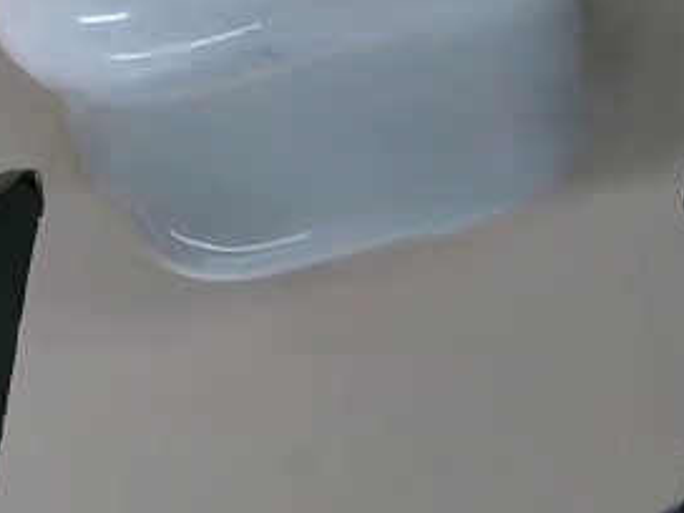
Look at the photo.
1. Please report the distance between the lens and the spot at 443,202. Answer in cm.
10.3 cm
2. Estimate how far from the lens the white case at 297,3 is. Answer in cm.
7.7 cm
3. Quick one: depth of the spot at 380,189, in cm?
10.1 cm
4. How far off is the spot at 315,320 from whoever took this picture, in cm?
11.4 cm
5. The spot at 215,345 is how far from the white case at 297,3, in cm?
4.9 cm
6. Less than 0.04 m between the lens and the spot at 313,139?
no
